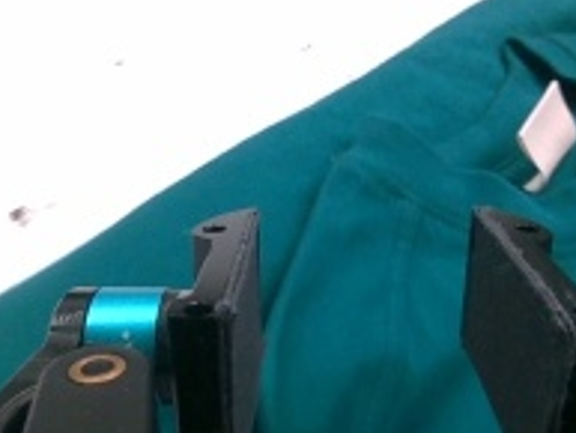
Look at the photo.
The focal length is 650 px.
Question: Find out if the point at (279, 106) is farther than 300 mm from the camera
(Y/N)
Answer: N

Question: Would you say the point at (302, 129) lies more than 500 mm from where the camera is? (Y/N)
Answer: N

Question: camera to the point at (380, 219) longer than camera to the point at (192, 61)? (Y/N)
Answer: N

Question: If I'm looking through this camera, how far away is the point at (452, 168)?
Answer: Approx. 220 mm

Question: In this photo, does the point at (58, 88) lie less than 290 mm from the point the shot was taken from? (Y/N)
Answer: Y

